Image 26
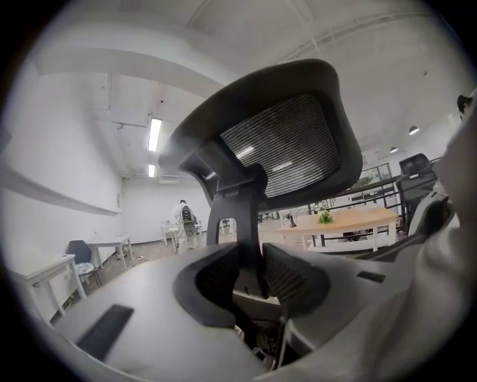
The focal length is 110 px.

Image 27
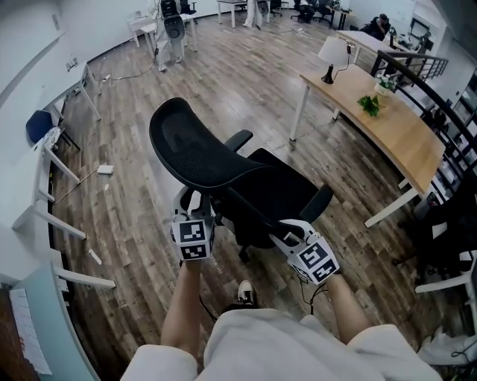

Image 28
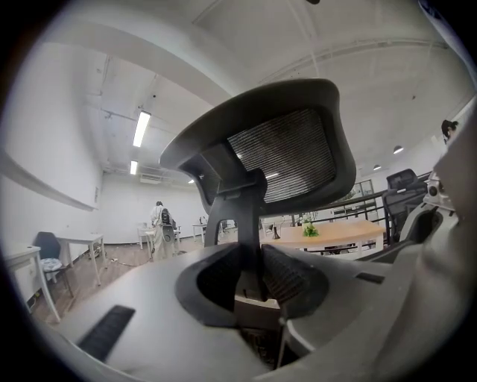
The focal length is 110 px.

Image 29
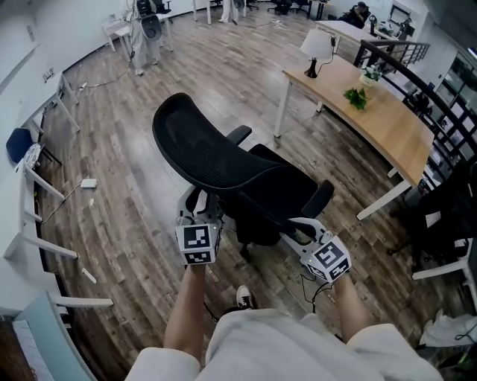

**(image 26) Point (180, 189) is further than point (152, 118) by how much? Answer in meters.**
3.63 meters.

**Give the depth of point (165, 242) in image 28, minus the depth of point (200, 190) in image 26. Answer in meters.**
-3.75 meters.

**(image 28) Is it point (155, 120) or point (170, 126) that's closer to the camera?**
Point (155, 120).

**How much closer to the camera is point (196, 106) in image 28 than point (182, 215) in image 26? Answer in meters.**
0.42 meters.

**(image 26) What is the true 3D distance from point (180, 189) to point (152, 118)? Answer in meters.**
4.17 meters.

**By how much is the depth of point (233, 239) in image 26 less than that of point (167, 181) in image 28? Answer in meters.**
0.98 meters.

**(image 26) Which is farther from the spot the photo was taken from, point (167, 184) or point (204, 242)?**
Point (167, 184).

